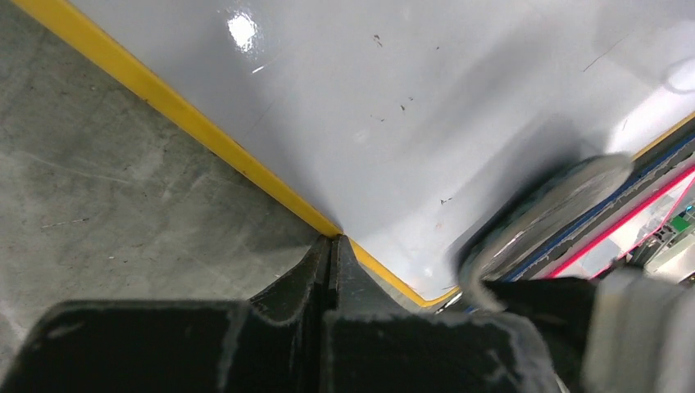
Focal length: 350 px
Q1. Is it the case that pixel [325, 105] lies farther from the camera than pixel [554, 270]? True or false?
A1. False.

Q2. Work out which of pixel [432, 227] and pixel [287, 262] is closer to the camera. Tell me briefly.
A2. Should be pixel [287, 262].

Q3. What is the depth value of pixel [489, 286]? Answer in a sentence.
A3. It's about 231 millimetres away.

Q4. What depth does the camera see pixel [320, 304] at? Tell me briefly.
A4. Looks like 79 millimetres.

Q5. Find the real distance, not the image one, between pixel [325, 105] and pixel [474, 37]. Tell me briefly.
A5. Around 54 millimetres.

Q6. What's the camera's distance to pixel [474, 37]? Answer in a sentence.
A6. It's 114 millimetres away.

